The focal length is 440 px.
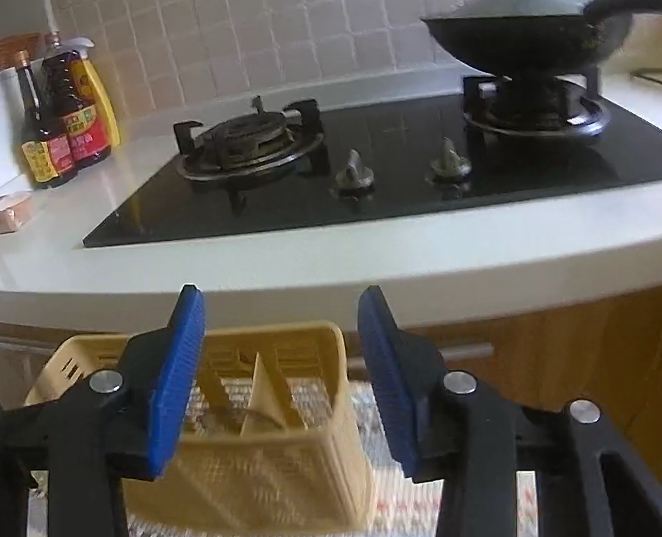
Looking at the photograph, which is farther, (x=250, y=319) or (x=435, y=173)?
(x=435, y=173)

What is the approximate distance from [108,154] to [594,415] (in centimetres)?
93.2

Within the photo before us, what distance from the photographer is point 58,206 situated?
592 mm

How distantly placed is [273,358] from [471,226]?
0.670 ft

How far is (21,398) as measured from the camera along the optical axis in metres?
0.552

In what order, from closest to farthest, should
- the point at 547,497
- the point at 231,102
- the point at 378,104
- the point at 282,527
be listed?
the point at 547,497 < the point at 282,527 < the point at 378,104 < the point at 231,102

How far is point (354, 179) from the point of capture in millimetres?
424

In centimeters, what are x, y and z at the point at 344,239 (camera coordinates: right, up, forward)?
(1.2, 2.5, 37.4)

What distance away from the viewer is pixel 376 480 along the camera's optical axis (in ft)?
0.967

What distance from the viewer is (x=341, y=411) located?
0.644 ft

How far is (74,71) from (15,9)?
11.64 inches

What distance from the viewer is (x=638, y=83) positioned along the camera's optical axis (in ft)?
2.019

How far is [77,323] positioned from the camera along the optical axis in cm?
39.1

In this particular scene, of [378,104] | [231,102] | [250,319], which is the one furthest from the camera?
[231,102]

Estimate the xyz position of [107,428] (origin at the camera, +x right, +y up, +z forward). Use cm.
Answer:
(-4.0, -3.2, 7.0)

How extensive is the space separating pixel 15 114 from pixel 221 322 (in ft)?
2.286

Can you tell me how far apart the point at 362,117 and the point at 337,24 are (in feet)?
0.766

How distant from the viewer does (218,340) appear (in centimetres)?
24.6

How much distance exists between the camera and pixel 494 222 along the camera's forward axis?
353 millimetres

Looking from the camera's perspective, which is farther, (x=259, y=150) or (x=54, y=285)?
(x=259, y=150)

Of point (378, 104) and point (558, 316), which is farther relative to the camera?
point (378, 104)

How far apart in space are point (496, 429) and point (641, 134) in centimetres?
54.4

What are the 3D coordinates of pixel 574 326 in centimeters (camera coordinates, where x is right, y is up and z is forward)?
(22.8, -6.2, 36.0)
